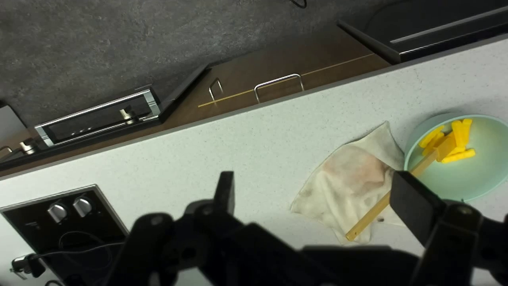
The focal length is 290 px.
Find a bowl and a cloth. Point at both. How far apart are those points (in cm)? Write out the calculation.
Bowl: pixel (461, 180), depth ≈ 54.7 cm
Cloth: pixel (348, 183), depth ≈ 61.2 cm
Offset in the image plane ≈ 19.2 cm
Depth offset = 61.2 − 54.7 = 6.5 cm
Total distance = √(offset in the image plane² + depth offset²) = √(19.2² + 6.5²) = 20.3 cm
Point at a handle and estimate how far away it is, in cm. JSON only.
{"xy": [268, 82], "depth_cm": 66.2}
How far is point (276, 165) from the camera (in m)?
0.616
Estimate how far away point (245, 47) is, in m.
1.440
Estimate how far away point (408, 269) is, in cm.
8.6
